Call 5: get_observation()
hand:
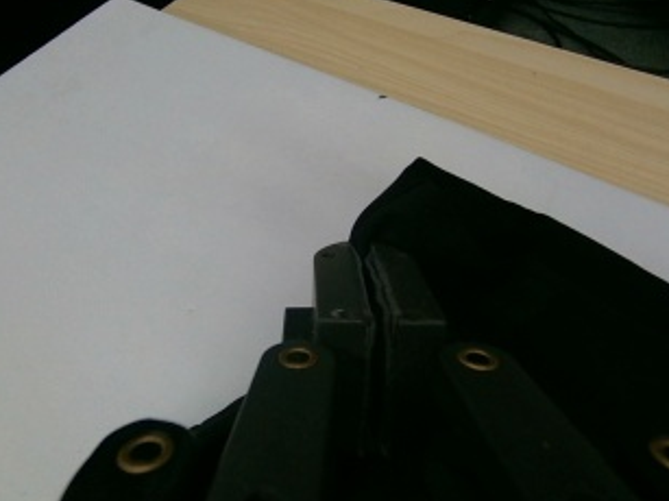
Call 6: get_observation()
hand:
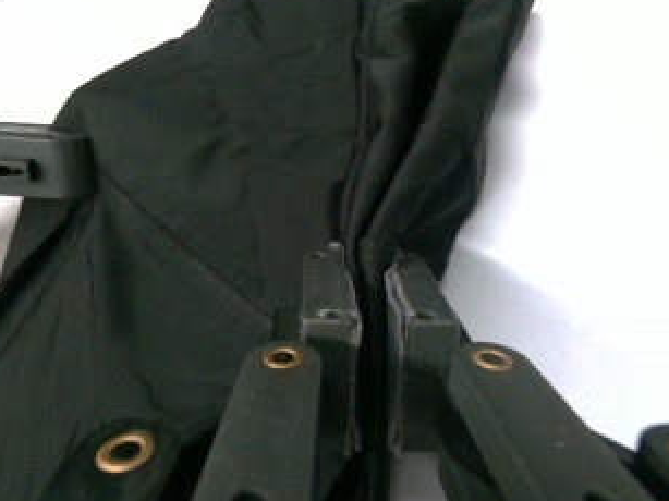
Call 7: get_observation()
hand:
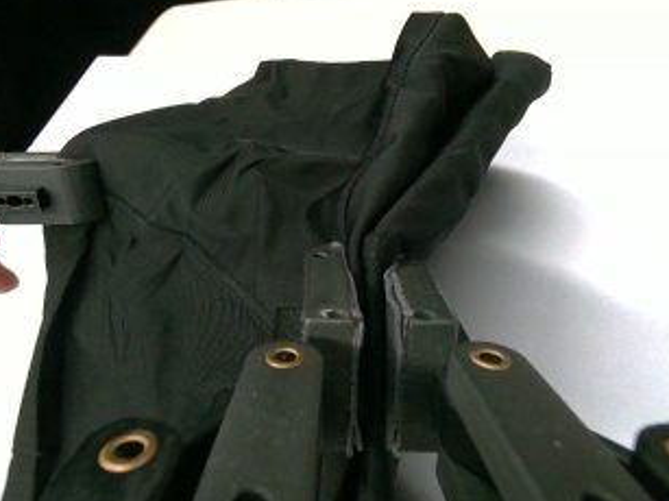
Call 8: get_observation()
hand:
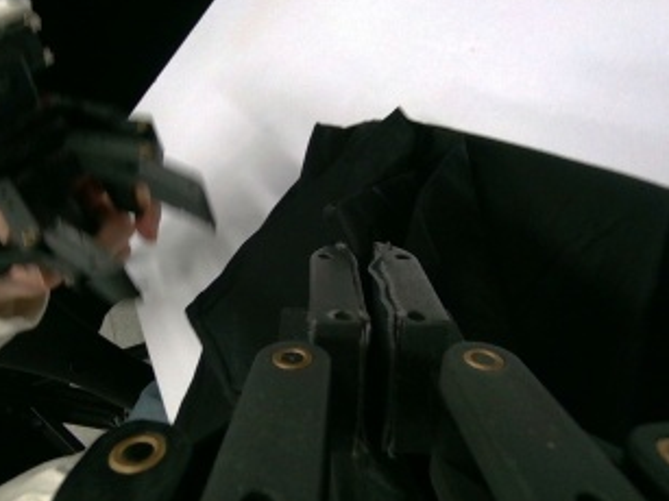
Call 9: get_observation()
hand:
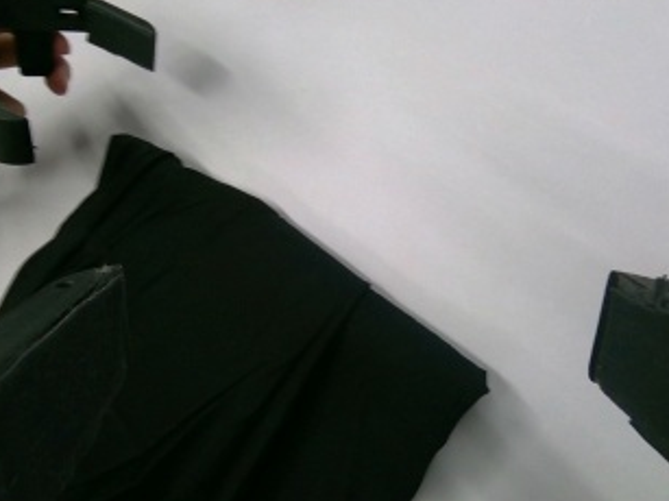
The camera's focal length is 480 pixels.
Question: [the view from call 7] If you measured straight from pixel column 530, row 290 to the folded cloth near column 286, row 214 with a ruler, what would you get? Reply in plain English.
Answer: My estimate is 8.8 cm.

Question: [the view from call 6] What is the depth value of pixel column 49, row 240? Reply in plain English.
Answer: Depth: 19.1 cm.

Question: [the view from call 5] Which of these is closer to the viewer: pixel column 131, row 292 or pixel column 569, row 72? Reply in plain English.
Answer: Pixel column 131, row 292, by the look of it.

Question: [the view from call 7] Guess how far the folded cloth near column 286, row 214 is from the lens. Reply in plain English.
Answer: About 15.2 cm.

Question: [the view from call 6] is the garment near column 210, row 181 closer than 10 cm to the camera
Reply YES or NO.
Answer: NO

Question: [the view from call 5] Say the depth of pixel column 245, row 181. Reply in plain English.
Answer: It's roughly 19.9 cm from the lens.

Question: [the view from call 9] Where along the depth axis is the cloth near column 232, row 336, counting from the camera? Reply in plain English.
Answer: Somewhere near 19.5 cm.

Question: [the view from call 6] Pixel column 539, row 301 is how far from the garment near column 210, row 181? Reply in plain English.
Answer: Around 11.3 cm.

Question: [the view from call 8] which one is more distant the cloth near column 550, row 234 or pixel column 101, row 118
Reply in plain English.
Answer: That would be pixel column 101, row 118.

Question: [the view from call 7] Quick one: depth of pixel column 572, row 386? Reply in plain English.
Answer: 14.8 cm from the camera.

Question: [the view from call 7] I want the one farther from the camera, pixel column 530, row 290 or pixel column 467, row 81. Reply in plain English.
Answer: Looks like pixel column 530, row 290.

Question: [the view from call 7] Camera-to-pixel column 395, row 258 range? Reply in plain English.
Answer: Close to 9.6 cm.

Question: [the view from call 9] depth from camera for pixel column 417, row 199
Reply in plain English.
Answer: Somewhere near 20.8 cm.

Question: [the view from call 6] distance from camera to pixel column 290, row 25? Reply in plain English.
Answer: Around 18.6 cm.

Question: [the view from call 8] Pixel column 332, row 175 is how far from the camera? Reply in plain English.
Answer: It's 24.9 cm away.

